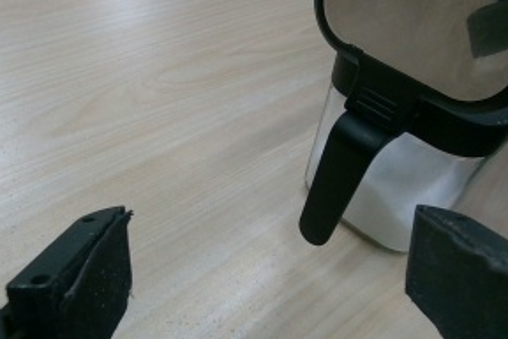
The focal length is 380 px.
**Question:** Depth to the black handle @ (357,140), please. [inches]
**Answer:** It's about 5.3 in away.

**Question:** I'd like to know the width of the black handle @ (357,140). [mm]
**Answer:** The black handle @ (357,140): about 17 mm.

